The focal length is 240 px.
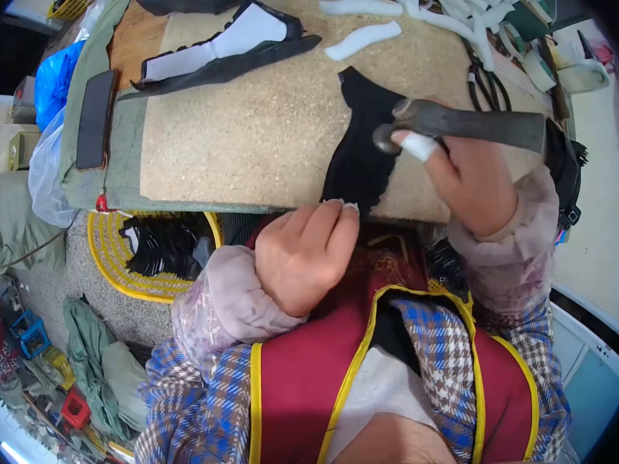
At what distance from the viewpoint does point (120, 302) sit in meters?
1.03

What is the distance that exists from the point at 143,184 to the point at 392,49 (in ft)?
1.22

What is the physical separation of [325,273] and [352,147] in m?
0.15

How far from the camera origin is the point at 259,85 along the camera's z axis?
23.3cm

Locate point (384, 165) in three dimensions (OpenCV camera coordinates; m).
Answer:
(0.080, -0.070, 0.236)

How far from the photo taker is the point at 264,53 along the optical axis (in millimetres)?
204

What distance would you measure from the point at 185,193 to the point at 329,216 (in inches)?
7.19

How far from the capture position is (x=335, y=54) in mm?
227

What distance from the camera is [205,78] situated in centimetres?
20.4

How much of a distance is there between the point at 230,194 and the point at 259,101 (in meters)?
0.12

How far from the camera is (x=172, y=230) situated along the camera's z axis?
819 millimetres

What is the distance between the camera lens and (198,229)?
0.79 metres

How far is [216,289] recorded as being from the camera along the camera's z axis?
18.1 cm

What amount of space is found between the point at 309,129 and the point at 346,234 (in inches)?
5.61

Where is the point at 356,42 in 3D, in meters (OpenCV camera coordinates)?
(0.062, -0.236, 0.222)

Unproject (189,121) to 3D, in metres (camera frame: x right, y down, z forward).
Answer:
(-0.141, -0.133, 0.236)

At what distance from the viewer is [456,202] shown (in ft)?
0.46
